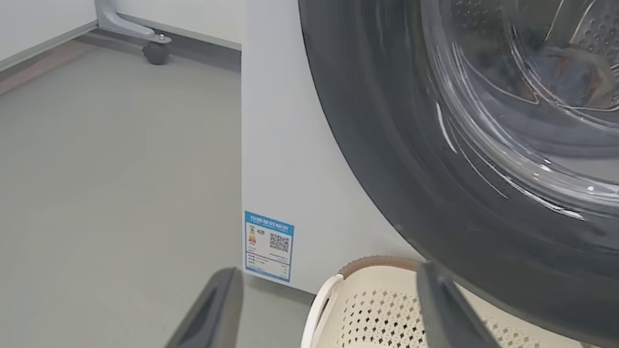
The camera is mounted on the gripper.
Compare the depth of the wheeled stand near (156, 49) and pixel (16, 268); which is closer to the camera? pixel (16, 268)
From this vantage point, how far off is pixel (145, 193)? approximately 75.0 cm
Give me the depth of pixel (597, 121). approximately 36.9 cm
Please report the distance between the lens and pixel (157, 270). approximately 62.3 cm
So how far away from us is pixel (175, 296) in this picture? approximately 58.8 cm
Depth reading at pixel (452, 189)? approximately 38.1 cm
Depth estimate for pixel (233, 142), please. approximately 89.5 cm
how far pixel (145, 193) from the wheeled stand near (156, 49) approximately 51.0 cm
